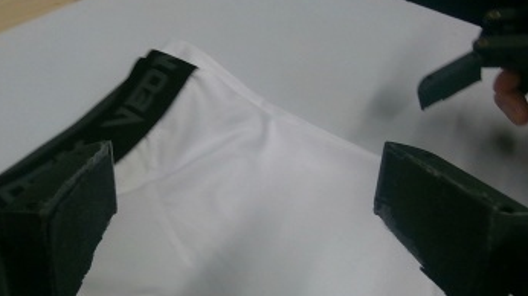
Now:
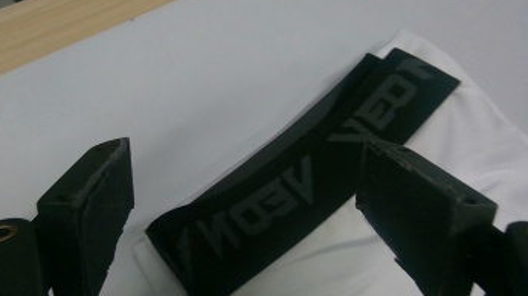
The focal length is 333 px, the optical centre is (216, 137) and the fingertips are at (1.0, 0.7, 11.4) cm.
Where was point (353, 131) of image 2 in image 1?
[122, 117]
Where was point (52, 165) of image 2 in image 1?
out of view
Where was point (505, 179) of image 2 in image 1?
[240, 134]
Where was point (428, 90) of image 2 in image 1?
[174, 77]
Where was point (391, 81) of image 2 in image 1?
[150, 74]
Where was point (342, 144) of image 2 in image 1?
[113, 127]
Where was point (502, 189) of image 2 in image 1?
[238, 142]
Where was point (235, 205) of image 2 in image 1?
[5, 185]
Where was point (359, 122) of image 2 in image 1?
[127, 109]
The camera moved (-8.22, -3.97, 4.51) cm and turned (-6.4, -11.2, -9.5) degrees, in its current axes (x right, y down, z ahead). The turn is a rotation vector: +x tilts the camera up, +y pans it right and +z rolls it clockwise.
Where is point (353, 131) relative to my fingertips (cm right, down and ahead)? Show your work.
In image 1: (122, 117)
Lens distortion: small
With the camera's turn undone = (122, 117) rotated by (6.4, 11.2, 9.5) degrees = (196, 71)
Parallax in x = 196 - 353 = -157 px
Pixels from centre = 196 - 216 = -20 px
Depth = (focal length * move right - pixels from centre * move ahead) / parallax = (333 * (-8.22) - (-20) * 4.51) / (-157) = (-2737.26 - (-90.2)) / (-157) = -2647.06 / (-157) = 16.9 cm
Right of the camera = (x - centre x) * depth / focal length = (353 - 216) * 16.9 / 333 = 7.0 cm
Down from the camera = (y - centre y) * depth / focal length = (131 - 137) * 16.9 / 333 = -0.3 cm
Offset = (right, down, depth) - fingertips = (7.0, -0.3, 16.9) - (1.0, 0.7, 11.4) = (6.0, -1.0, 5.5) cm
Would the fingertips close on that exact spot? no
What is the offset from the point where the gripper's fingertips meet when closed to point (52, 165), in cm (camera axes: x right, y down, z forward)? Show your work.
In image 1: out of view, so can't triangulate
Depth by eye ~ 16.9 cm
Right of the camera = (x - centre x) * depth / focal length = (52 - 216) * 16.9 / 333 = -8.3 cm
Down from the camera = (y - centre y) * depth / focal length = (165 - 137) * 16.9 / 333 = 1.4 cm
Offset = (right, down, depth) - fingertips = (-8.3, 1.4, 16.9) - (1.0, 0.7, 11.4) = (-9.3, 0.7, 5.5) cm
Would the fingertips close on that exact spot? no
